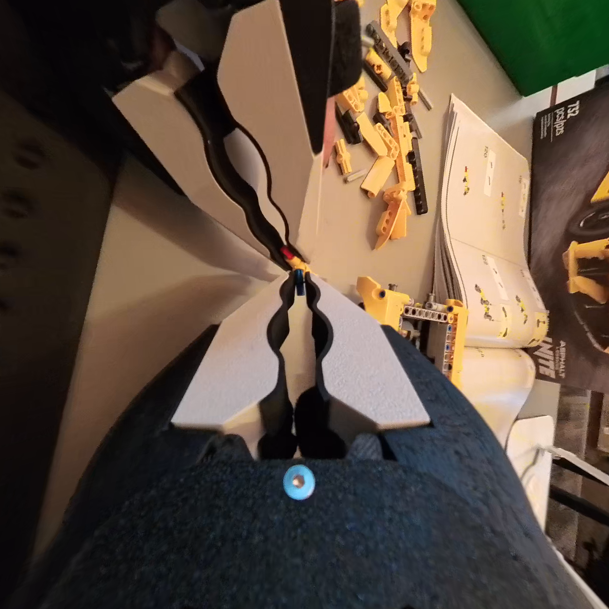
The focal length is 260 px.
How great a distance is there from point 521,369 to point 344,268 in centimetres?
28.0

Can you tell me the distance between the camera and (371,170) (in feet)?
0.729

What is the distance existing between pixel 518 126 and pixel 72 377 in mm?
544

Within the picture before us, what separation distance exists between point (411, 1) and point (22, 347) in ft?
1.244

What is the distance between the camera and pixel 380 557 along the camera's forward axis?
0.135 ft

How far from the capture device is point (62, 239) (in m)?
0.113

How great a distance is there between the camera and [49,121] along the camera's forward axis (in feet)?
0.354

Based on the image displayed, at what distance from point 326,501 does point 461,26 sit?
1.462ft

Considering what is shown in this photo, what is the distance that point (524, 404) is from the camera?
39.8 cm

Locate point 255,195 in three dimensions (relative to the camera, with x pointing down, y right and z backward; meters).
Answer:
(-0.052, -0.024, -0.125)

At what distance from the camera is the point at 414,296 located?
26.1 centimetres

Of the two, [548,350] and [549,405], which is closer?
[548,350]

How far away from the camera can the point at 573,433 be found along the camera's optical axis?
2.490 m

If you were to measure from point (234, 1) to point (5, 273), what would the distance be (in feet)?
0.414

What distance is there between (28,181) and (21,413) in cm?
9.6

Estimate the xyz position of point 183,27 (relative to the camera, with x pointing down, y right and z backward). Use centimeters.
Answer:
(-9.3, -4.0, -8.6)

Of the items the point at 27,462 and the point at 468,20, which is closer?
the point at 27,462

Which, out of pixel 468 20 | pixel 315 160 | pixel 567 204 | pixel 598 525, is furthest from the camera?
pixel 598 525

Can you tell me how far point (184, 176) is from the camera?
108 mm

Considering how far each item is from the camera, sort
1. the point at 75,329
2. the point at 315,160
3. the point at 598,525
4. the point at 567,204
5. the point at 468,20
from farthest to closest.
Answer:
the point at 598,525 > the point at 567,204 > the point at 468,20 > the point at 75,329 > the point at 315,160

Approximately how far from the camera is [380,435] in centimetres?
6.2

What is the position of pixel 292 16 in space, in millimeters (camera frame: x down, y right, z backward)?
(-77, -3, -69)

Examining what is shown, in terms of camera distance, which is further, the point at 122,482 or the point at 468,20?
the point at 468,20
